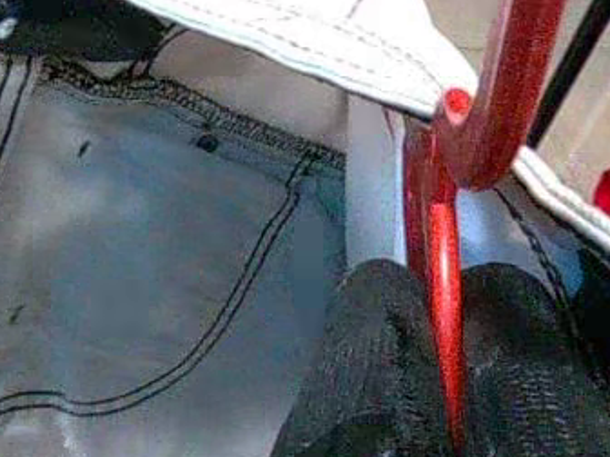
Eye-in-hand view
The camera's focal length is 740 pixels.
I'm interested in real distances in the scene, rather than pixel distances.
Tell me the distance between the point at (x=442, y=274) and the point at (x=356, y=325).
1.2cm
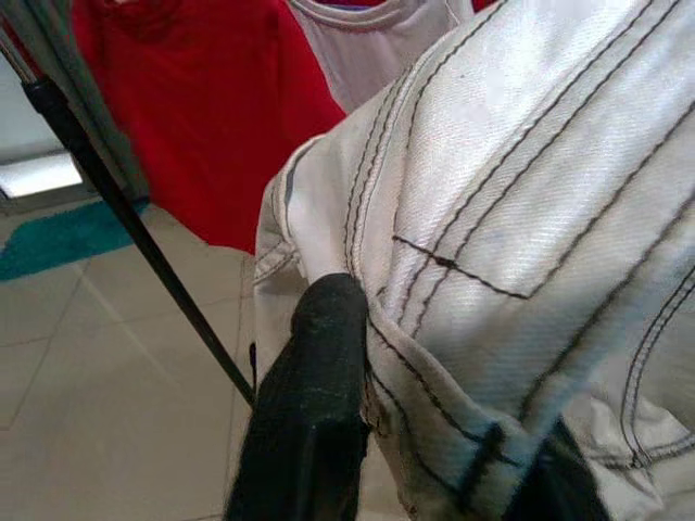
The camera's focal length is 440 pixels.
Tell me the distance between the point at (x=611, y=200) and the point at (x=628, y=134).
1.3cm
